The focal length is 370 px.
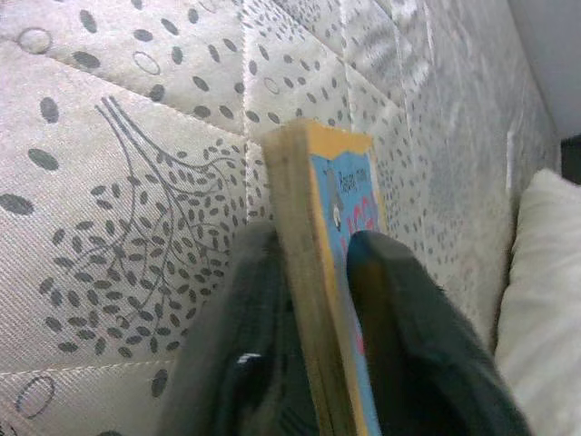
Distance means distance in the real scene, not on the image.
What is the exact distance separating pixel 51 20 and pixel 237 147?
0.076 metres

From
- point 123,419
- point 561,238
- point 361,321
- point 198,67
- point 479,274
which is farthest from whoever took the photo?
point 561,238

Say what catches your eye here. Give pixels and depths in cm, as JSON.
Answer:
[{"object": "book", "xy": [319, 272], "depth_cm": 8.2}]

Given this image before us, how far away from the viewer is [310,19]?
0.773ft

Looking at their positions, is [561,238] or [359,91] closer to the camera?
[359,91]

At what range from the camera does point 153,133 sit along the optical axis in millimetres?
131

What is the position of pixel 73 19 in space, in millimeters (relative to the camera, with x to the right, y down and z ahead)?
(-71, -63, 118)

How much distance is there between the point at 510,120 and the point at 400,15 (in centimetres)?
43.2

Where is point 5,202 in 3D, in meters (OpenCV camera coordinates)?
(-0.075, -0.004, 0.096)

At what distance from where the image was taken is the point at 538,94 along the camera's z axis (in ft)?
3.173

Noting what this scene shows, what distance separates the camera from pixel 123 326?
4.43 inches

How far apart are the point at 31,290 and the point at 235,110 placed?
0.105m

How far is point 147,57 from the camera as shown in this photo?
0.136 meters

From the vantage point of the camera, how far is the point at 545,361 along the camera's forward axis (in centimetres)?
32.7

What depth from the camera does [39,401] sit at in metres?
0.094

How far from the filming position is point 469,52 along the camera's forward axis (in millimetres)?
563

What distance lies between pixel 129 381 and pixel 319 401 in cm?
6.2

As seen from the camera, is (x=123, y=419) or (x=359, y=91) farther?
(x=359, y=91)
